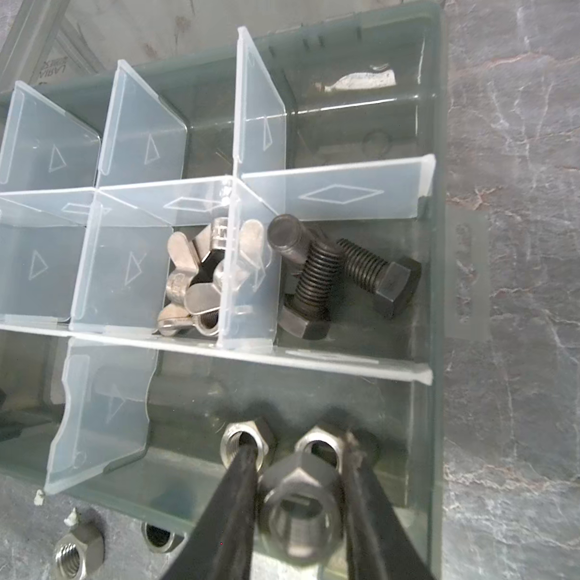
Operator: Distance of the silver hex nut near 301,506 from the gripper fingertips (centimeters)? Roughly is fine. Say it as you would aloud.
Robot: One centimetre
